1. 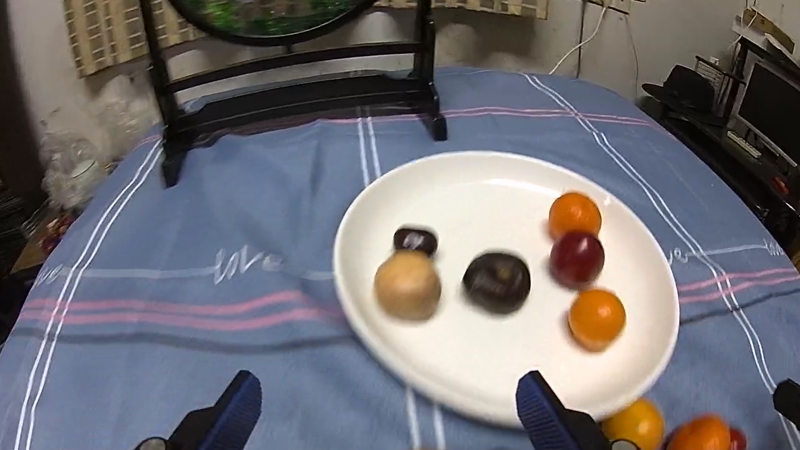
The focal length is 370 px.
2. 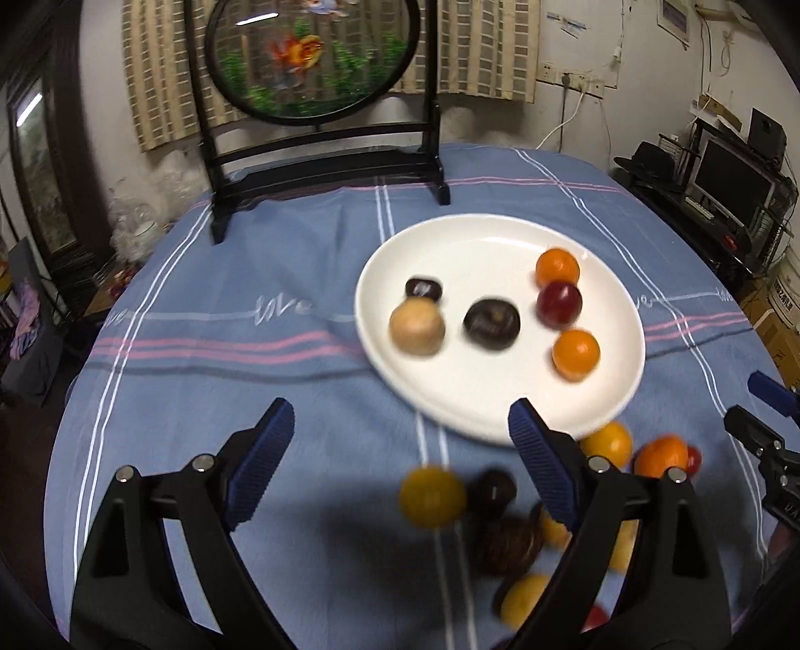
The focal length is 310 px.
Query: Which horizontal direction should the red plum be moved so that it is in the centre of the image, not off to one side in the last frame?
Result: Left.
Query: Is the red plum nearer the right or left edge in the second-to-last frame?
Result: Right.
